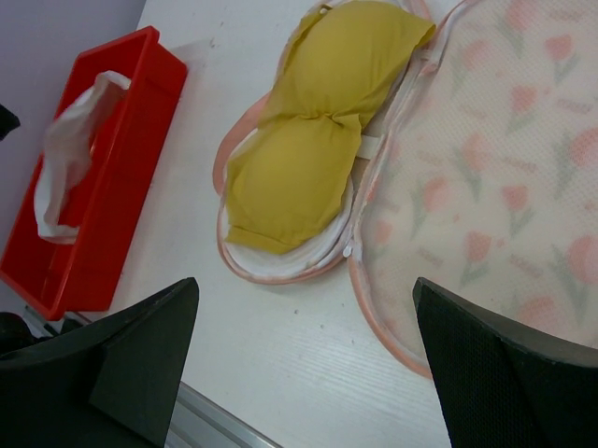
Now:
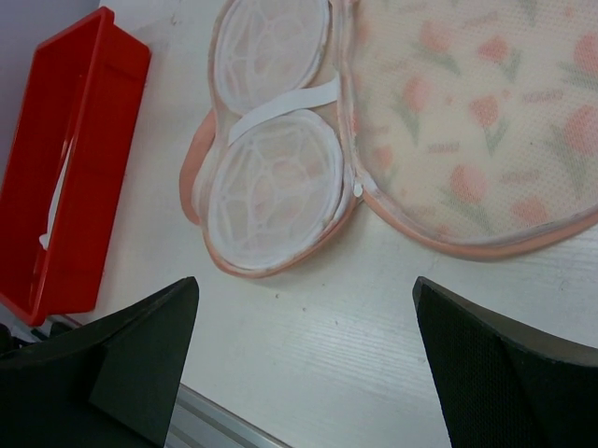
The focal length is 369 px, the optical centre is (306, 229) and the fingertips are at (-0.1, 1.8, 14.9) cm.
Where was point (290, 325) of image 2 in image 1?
[307, 340]
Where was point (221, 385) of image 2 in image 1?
[233, 393]
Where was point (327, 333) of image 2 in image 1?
[343, 351]
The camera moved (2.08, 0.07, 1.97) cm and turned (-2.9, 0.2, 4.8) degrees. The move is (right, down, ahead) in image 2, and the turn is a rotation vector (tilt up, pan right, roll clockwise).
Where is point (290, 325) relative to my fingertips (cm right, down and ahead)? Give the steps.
Match in image 1: (307, 340)
Lens distortion: small
Without the rotation = (307, 340) rotated by (2.9, -0.2, -4.8) degrees = (314, 320)
Shift in x = 314 - 290 = 24 px
Pixels from centre = 314 - 306 = 8 px
Depth = (focal length · move right - pixels from centre · move ahead) / shift = (369 · 2.08 - 8 · 1.97) / 24 = (767.52 - 15.76) / 24 = 751.76 / 24 = 31.3 cm
Right of the camera = (x - centre x) · depth / focal length = (290 - 306) · 31.3 / 369 = -1.4 cm
Down from the camera = (y - centre y) · depth / focal length = (325 - 229) · 31.3 / 369 = 8.1 cm
Offset = (right, down, depth) - fingertips = (-1.4, 8.1, 31.3) - (-0.1, 1.8, 14.9) = (-1.3, 6.3, 16.4) cm
Between the fingers? no
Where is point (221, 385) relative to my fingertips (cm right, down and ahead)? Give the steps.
Match in image 1: (233, 393)
Lens distortion: small
Without the rotation = (233, 393) rotated by (2.9, -0.2, -4.8) degrees = (246, 377)
Shift in x = 246 - 221 = 25 px
Pixels from centre = 246 - 306 = -60 px
Depth = (focal length · move right - pixels from centre · move ahead) / shift = (369 · 2.08 - (-60) · 1.97) / 25 = (767.52 - (-118.2)) / 25 = 885.72 / 25 = 35.4 cm
Right of the camera = (x - centre x) · depth / focal length = (221 - 306) · 35.4 / 369 = -8.2 cm
Down from the camera = (y - centre y) · depth / focal length = (385 - 229) · 35.4 / 369 = 15.0 cm
Offset = (right, down, depth) - fingertips = (-8.2, 15.0, 35.4) - (-0.1, 1.8, 14.9) = (-8.1, 13.2, 20.5) cm
Between the fingers? no
